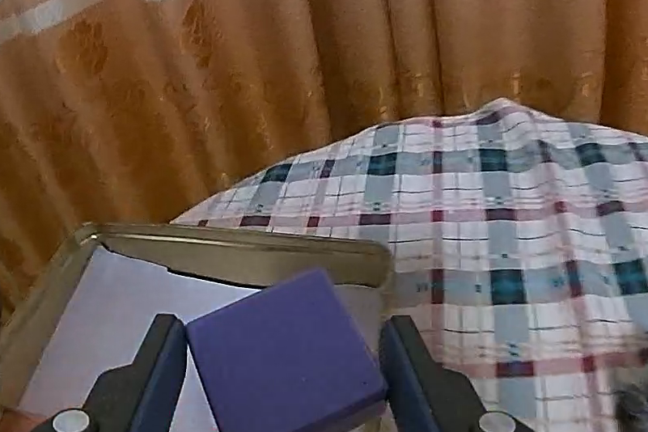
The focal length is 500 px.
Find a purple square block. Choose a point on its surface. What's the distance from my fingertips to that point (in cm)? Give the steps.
Where the fingertips would meet: at (284, 335), depth ≈ 12.9 cm
Purple square block: at (285, 366), depth ≈ 10.5 cm
Ahead = object depth − fingertip depth = 10.5 − 12.9 = -2.4 cm
Right of the fingertips ≈ 0.0 cm
Down from the fingertips ≈ 0.0 cm
Distance = √(ahead² + right² + down²) = √((-2.4)² + 0.0² + 0.0²) = 2.4 cm
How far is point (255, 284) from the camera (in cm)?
28.9
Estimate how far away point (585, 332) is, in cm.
21.9
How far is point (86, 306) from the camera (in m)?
0.286
